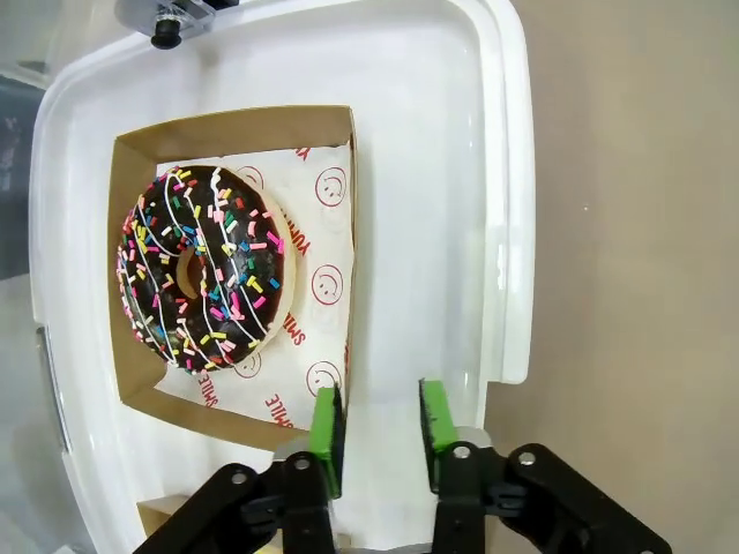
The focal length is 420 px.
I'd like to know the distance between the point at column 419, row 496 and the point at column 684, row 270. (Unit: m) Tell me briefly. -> 0.168 meters
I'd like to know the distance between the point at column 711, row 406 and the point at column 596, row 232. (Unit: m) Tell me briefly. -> 0.114 meters
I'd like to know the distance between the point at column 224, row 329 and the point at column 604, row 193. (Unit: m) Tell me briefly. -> 0.172 meters
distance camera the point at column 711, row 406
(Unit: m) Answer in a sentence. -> I'd estimate 0.155 meters.
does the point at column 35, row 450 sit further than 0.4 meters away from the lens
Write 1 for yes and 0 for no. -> 0
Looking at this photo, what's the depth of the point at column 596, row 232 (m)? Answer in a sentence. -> It's 0.163 meters away.
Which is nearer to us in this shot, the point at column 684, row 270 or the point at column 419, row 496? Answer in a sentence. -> Pretty sure it's the point at column 684, row 270.
